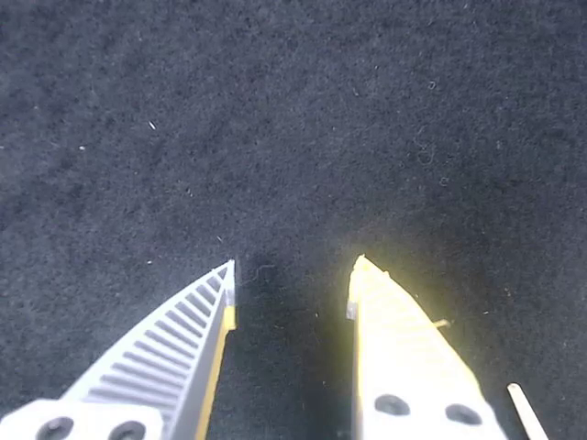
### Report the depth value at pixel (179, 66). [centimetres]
Maybe 13.1 cm.

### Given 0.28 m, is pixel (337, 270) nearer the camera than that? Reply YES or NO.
YES

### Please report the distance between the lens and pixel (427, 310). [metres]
Estimated at 0.140 m.

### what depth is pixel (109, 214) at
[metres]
Approximately 0.130 m.

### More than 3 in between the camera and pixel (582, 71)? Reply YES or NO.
YES

